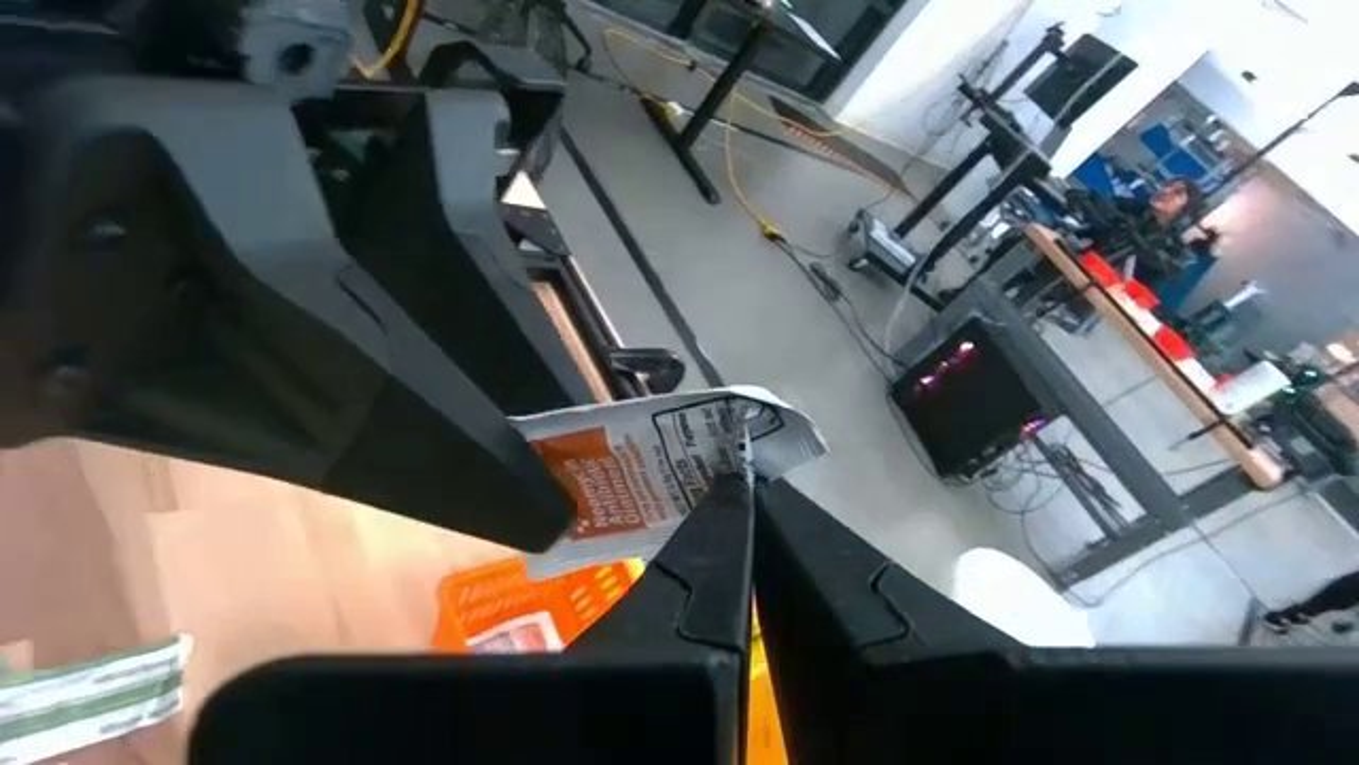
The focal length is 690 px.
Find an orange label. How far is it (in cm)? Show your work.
Position in the image: (578, 455)
Endpoints: (569, 434), (609, 532)
Span in pixels = √((609 - 569)² + (532 - 434)²) = 106 px
True span ≈ 1.8 cm
Distance = focal length · true span / span in pixels = 690 · 1.8 / 106 = 11.7 cm
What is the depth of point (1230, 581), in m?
4.178
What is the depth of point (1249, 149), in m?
3.433
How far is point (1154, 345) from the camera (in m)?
2.293
